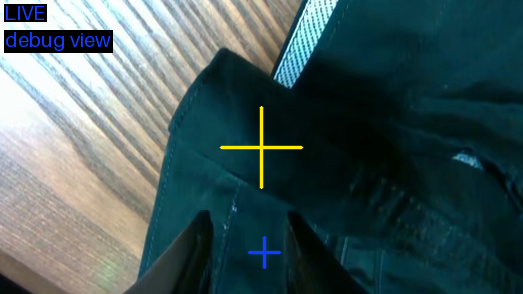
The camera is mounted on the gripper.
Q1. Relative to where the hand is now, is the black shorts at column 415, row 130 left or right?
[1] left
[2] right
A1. [2] right

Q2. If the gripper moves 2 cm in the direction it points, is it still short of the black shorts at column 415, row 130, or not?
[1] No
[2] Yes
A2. [2] Yes

